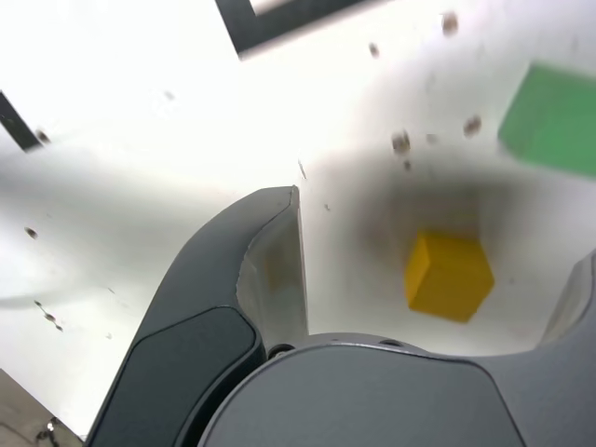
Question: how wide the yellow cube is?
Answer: 0.056 m

